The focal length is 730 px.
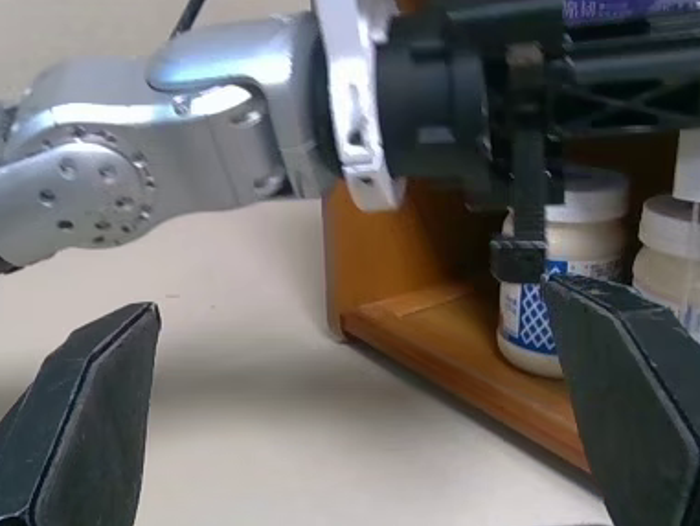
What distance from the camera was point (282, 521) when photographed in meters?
0.274

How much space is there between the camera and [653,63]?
0.191 m

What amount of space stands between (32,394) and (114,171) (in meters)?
0.143

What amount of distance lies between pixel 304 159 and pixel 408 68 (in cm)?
3.9

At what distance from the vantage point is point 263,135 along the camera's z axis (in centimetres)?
20.8

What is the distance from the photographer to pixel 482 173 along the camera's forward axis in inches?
8.22

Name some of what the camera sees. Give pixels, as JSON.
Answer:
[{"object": "white bottles", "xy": [561, 262]}]

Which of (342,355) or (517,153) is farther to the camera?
(342,355)

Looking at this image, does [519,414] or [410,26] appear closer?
[410,26]

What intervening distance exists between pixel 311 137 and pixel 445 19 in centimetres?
4.8

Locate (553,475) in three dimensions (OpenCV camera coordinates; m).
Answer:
(0.087, 0.091, 0.322)

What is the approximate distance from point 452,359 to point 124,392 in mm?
278

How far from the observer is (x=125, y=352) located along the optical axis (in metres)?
0.094

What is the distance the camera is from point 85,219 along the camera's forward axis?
222mm

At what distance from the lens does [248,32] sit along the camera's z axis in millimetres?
209

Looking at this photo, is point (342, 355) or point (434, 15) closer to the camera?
point (434, 15)

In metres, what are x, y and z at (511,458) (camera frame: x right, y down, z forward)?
(0.071, 0.088, 0.333)

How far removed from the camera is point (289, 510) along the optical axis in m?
0.283
